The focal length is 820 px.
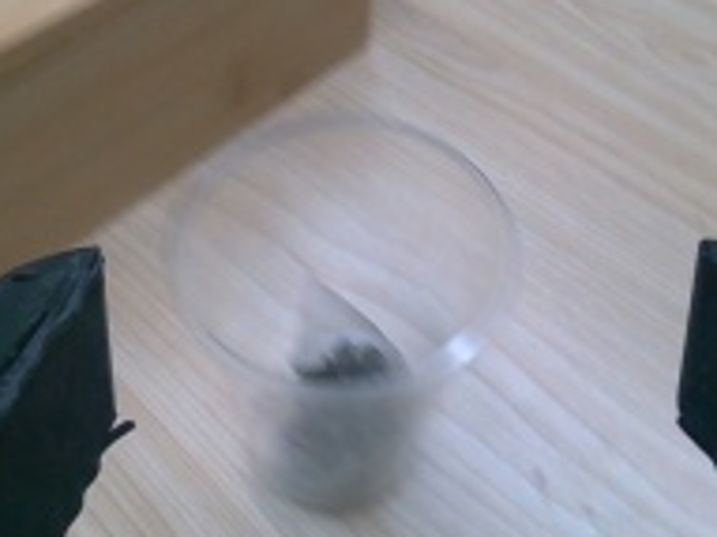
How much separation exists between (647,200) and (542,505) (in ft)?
0.409

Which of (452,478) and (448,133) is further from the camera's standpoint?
(448,133)

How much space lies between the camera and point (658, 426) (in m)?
0.248

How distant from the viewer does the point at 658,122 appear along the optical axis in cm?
32.2

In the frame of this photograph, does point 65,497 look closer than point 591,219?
Yes

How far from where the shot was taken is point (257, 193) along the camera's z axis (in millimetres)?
182

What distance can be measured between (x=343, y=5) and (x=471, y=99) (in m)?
0.063

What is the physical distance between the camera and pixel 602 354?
0.261 m

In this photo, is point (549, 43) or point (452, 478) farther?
point (549, 43)

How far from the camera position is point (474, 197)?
0.174 meters

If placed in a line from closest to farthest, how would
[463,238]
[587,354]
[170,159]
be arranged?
[463,238] < [587,354] < [170,159]

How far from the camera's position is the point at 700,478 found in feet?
0.788

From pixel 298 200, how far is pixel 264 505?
9.1cm

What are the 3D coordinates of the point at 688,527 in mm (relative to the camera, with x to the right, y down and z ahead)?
(91, 71, 232)

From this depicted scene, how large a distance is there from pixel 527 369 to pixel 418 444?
0.043 m

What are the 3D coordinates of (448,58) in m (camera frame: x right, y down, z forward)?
(0.037, -0.088, 0.338)

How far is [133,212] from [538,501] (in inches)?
6.42

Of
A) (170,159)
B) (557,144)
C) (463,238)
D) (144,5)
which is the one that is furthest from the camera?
(557,144)

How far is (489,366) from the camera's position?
0.256 metres

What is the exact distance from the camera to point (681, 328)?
0.269 meters

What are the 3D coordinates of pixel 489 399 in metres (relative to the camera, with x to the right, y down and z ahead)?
(0.039, 0.039, 0.250)

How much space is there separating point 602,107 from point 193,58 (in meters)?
0.163

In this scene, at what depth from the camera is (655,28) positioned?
1.166 feet
